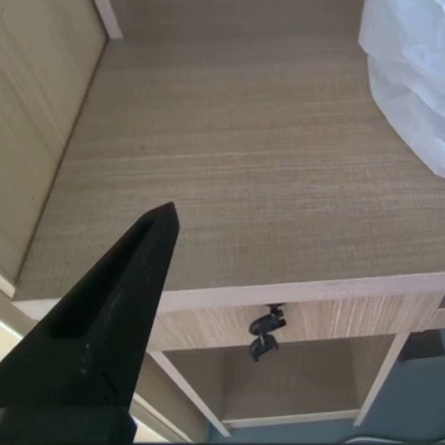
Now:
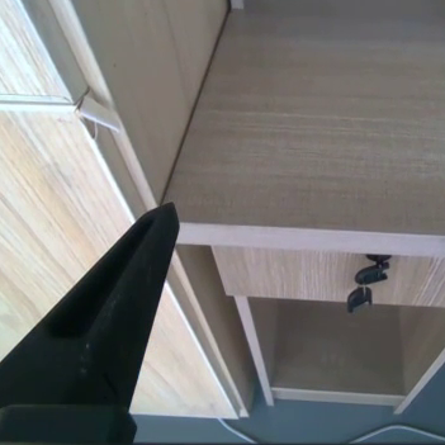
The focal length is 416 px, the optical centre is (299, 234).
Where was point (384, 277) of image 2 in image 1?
[283, 323]
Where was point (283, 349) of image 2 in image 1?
[231, 377]
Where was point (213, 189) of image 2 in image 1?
[78, 254]
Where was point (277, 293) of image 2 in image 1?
[183, 345]
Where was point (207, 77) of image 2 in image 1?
[78, 122]
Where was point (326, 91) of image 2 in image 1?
[208, 126]
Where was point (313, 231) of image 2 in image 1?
[189, 291]
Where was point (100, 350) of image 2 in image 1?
on the gripper
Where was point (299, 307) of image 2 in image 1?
hidden
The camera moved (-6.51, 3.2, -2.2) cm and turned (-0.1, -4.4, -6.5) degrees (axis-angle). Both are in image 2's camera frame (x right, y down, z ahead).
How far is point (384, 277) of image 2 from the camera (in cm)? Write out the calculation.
Same point in image 1: (283, 323)
Lens distortion: small
Without the rotation = (283, 323) rotated by (0.1, 4.4, 6.5) degrees = (305, 322)
Shift in x = 305 - 384 = -79 px
Pixels from centre = 305 - 299 = 6 px
Depth = (focal length × move right - pixels from centre × move ahead) / shift = (416 × (-6.51) - 6 × (-2.2)) / (-79) = (-2708.16 - (-13.2)) / (-79) = -2694.96 / (-79) = 34.1 cm
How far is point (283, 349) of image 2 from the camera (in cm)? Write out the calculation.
Same point in image 1: (231, 377)
Lens distortion: small
Without the rotation = (231, 377) rotated by (0.1, 4.4, 6.5) degrees = (248, 368)
Shift in x = 248 - 283 = -35 px
Pixels from centre = 248 - 299 = -51 px
Depth = (focal length × move right - pixels from centre × move ahead) / shift = (416 × (-6.51) - (-51) × (-2.2)) / (-35) = (-2708.16 - 112.2) / (-35) = -2820.36 / (-35) = 80.6 cm
